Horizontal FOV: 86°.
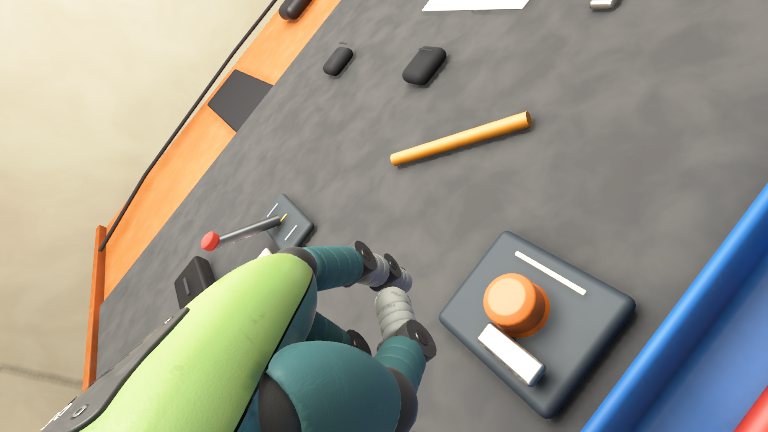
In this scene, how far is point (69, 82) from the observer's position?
2.060 meters

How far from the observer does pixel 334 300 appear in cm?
47.1

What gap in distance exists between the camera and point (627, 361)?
267 mm

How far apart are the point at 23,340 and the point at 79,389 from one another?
466mm

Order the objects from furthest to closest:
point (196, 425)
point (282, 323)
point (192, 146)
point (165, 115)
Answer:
point (165, 115) → point (192, 146) → point (282, 323) → point (196, 425)

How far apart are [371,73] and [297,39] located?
54.8 cm

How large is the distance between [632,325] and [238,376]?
0.905ft

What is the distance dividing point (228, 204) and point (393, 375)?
743 mm

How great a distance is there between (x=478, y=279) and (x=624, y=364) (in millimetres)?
119

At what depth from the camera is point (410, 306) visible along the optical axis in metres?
0.172

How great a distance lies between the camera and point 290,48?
113.5 cm

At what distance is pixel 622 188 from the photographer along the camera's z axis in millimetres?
326

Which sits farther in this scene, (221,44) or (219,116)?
(221,44)

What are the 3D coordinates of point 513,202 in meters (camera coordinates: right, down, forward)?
(0.121, -0.013, 0.385)

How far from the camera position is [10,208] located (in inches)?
83.82

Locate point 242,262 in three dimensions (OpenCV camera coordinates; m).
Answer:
(-0.222, 0.073, 0.649)

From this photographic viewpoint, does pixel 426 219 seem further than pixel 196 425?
Yes

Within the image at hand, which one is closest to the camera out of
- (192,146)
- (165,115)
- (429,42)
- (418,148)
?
(418,148)

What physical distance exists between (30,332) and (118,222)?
1.789m

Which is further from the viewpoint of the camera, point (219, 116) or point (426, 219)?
point (219, 116)

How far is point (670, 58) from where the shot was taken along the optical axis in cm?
35.7

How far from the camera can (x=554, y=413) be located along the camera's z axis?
269 mm

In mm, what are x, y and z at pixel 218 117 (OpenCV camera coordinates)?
(-496, -295, 1239)
